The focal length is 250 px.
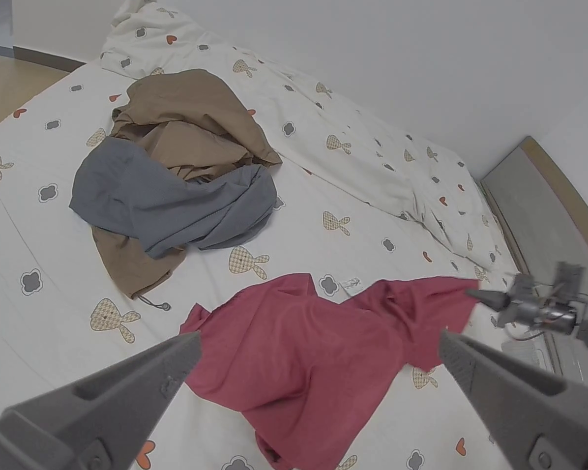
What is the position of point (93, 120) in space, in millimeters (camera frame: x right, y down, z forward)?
(-525, -280, 523)

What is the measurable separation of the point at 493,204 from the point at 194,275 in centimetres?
153.6

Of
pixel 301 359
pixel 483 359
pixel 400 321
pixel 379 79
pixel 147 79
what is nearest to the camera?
pixel 483 359

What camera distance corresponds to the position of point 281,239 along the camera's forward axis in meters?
0.563

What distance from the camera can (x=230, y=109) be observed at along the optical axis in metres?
0.484

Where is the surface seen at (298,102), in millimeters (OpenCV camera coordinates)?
(9, -434, 773)

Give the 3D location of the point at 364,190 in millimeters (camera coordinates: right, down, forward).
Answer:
(214, -134, 748)

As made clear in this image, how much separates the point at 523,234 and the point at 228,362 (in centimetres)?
139.1

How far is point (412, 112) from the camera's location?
103.9cm

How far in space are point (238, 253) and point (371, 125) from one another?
781 mm

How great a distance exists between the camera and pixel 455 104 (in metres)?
0.971

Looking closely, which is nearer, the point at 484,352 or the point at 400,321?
the point at 484,352

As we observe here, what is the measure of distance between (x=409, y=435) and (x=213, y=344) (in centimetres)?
42.2

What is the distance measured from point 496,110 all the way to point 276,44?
3.658 ft

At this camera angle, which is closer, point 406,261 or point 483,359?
point 483,359

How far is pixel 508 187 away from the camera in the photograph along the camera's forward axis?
111.4 cm

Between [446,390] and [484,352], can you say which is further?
[446,390]

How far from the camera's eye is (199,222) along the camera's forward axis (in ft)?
1.377

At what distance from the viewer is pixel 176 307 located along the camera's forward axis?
406 mm

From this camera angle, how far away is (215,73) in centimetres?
71.2

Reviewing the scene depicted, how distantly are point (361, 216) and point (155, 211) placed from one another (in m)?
0.527

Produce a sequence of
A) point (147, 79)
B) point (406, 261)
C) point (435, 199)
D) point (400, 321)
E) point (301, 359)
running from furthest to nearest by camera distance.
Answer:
point (435, 199) → point (406, 261) → point (147, 79) → point (400, 321) → point (301, 359)

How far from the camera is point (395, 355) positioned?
31.9 cm
